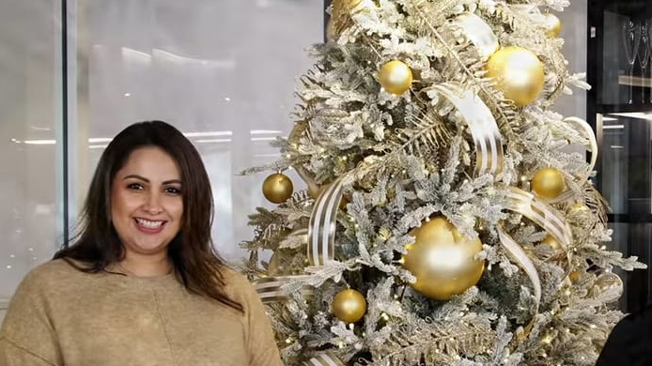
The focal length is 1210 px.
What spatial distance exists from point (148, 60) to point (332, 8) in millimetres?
1073

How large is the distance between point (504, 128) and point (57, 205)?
151cm

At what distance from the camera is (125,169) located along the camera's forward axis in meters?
1.75

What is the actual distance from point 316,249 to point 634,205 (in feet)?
2.29

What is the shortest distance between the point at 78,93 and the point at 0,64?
224 mm

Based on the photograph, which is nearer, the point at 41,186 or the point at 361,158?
the point at 361,158

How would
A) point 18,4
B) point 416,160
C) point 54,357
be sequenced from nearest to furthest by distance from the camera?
point 54,357 < point 416,160 < point 18,4

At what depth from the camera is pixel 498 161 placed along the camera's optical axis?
2368mm

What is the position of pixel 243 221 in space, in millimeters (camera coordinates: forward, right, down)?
(3690, -249, 116)

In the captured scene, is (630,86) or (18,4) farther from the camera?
(18,4)

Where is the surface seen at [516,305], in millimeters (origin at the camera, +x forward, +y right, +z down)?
(2425, 384, 247)

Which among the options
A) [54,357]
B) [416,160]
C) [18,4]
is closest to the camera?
[54,357]

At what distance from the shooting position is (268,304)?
2500 millimetres

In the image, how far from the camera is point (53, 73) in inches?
135

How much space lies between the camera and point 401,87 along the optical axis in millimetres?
2319

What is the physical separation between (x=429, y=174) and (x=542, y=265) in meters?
0.29

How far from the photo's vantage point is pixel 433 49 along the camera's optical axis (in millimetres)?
2387

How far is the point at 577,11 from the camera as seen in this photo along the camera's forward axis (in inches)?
105

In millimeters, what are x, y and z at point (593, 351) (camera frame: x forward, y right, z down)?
(2429, 542, 342)

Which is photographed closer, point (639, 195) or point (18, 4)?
point (639, 195)

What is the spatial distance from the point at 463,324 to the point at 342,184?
0.37m

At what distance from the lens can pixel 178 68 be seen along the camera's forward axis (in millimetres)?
3651

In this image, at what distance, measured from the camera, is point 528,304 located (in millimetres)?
2401
